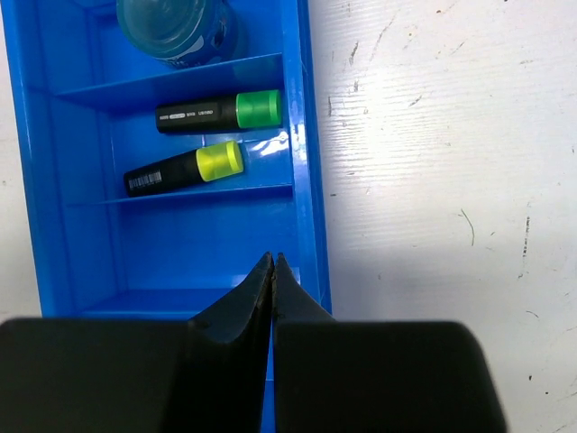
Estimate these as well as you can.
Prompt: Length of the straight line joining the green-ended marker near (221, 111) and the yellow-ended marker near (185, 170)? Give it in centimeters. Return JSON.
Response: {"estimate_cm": 5.5}

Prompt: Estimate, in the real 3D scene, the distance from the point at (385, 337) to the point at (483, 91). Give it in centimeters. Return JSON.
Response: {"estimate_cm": 27.4}

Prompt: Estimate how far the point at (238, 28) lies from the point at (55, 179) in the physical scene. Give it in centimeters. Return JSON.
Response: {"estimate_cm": 17.5}

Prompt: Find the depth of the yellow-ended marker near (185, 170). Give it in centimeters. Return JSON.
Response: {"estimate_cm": 28.3}

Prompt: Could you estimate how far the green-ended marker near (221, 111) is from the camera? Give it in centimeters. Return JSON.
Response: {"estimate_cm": 27.3}

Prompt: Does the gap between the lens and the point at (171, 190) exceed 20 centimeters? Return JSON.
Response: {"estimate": true}

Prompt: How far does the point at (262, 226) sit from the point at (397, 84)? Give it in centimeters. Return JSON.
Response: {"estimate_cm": 15.0}

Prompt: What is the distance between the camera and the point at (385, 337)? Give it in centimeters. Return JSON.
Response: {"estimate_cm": 3.3}

